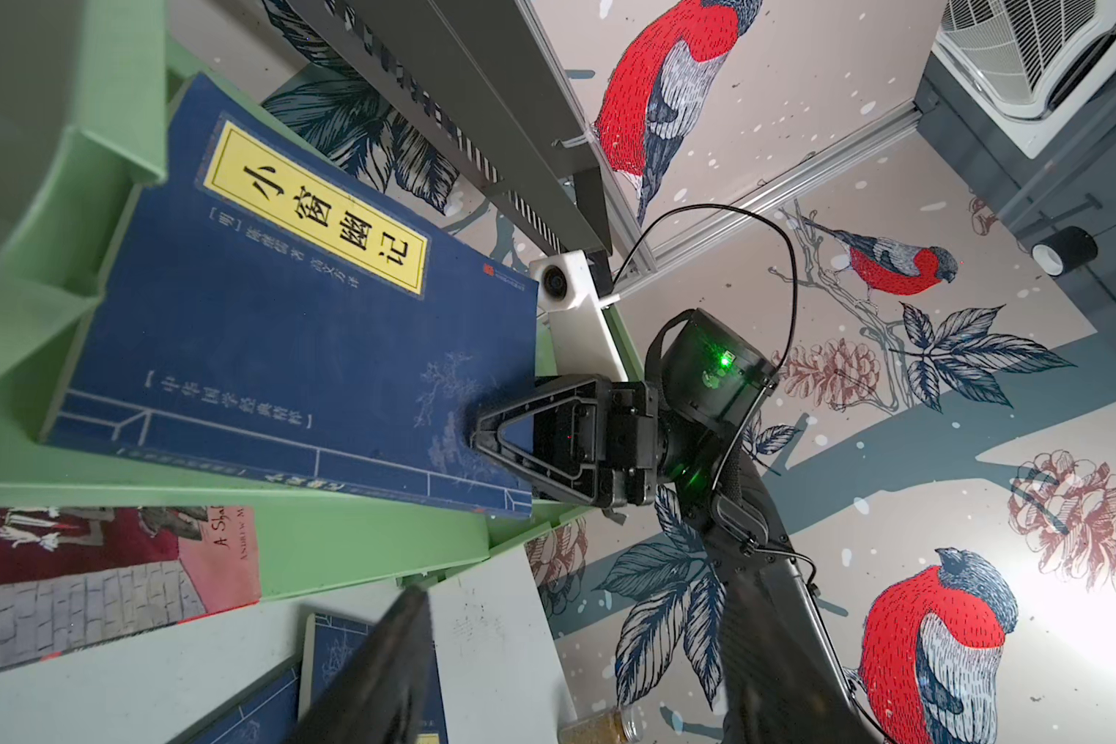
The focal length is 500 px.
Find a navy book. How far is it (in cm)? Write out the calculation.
Position in the image: (300, 339)
Endpoints: (285, 484), (339, 169)
Span in the image = √((339 - 285)² + (484 - 169)²) = 320 px
Physical span ≈ 12.1 cm
Distance from the camera = focal length × physical span / span in the image = 500 × 12.1 / 320 = 18.9 cm
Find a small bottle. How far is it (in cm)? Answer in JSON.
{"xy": [599, 736], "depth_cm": 70.6}
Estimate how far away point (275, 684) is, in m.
0.397
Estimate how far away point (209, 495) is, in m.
0.149
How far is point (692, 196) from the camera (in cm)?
86.4
